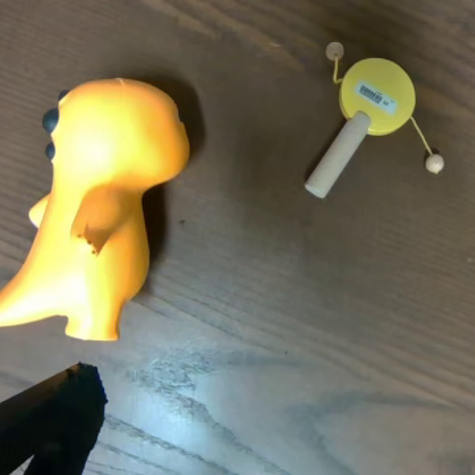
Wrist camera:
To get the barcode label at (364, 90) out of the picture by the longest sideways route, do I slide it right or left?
left
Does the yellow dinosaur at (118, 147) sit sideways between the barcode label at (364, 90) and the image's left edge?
yes
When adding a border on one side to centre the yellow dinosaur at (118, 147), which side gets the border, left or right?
left
